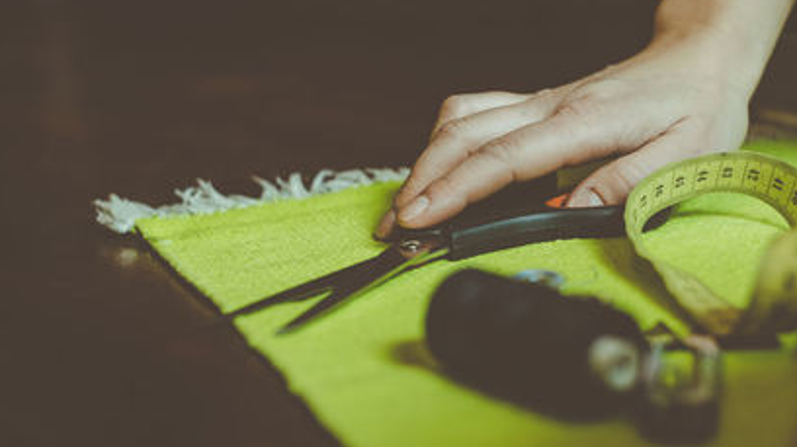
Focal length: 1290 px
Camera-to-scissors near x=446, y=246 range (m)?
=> Around 0.526 m.
